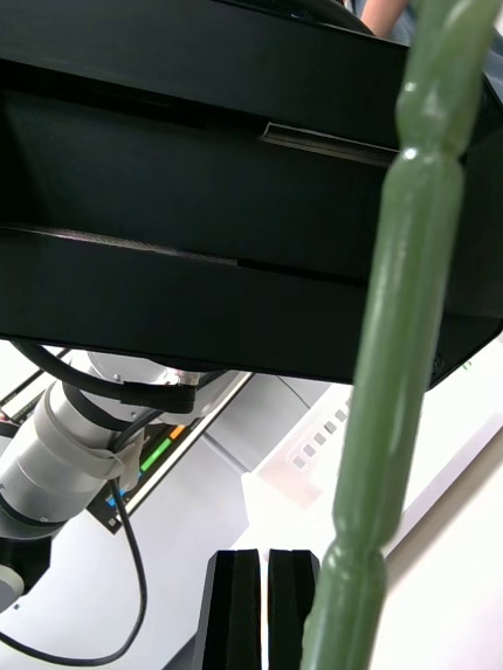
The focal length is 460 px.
Under 20 cm from the camera, pixel (350, 256)? Answer yes or no.
yes

what depth is pixel (315, 92) at
I need it in centimeters. No need to be exact.
8 cm from the camera.

Estimate the camera's range to pixel (377, 171). I need it in centimeters. No need to be exact.
Pixel (377, 171) sits about 9 cm away.

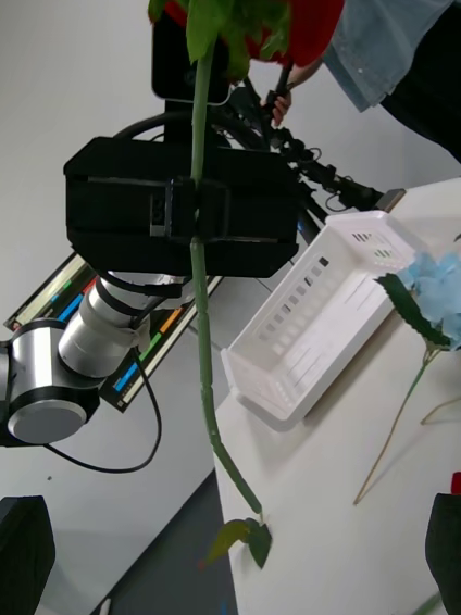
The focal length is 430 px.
Under 130 cm from the camera, pixel (63, 554)? Answer yes or no.
no

what depth is pixel (162, 515) at
I need it in centimeters. No need to be exact.
276 cm from the camera.

Estimate the camera's range to pixel (347, 359). I need it in centimeters. No need to be exact.
Pixel (347, 359) sits about 64 cm away.

